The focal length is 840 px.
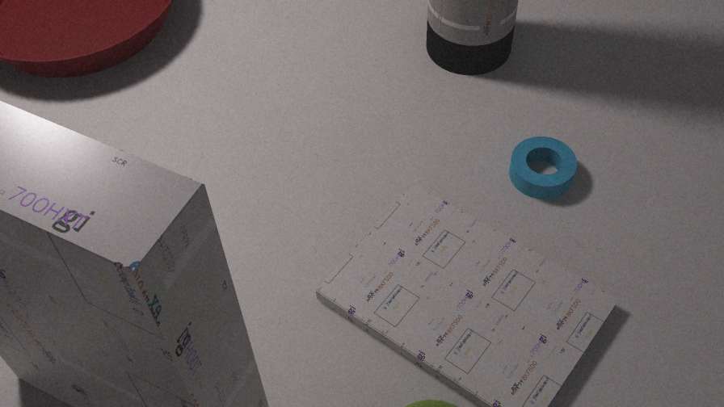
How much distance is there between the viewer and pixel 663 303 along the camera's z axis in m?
0.69

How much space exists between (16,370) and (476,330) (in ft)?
1.17

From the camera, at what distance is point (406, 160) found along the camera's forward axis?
789mm

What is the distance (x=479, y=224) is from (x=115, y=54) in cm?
40.7

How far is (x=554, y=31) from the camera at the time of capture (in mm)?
888

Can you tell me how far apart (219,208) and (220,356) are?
286 millimetres

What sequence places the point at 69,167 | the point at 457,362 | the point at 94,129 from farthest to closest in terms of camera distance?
the point at 94,129
the point at 457,362
the point at 69,167

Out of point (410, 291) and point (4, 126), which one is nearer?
point (4, 126)

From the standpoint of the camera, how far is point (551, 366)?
2.115 ft

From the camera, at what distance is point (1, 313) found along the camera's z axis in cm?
53.8

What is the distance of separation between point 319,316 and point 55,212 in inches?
12.99

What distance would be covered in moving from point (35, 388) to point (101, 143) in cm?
32.5

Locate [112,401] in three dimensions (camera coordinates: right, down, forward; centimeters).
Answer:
(-16.9, 13.5, 57.3)

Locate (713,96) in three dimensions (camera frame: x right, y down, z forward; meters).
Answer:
(0.343, -0.105, 0.825)

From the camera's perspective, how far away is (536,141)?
0.77 m

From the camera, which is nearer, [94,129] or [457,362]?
[457,362]

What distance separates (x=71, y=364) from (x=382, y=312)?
0.24m

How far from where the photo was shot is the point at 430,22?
0.84 m

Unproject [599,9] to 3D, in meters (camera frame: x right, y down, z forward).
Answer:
(0.255, -0.209, 0.908)

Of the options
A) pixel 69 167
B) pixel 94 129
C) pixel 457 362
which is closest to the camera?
pixel 69 167

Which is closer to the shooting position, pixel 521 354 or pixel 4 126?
pixel 4 126

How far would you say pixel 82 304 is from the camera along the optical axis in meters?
0.44

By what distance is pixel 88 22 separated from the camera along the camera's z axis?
91.4 centimetres
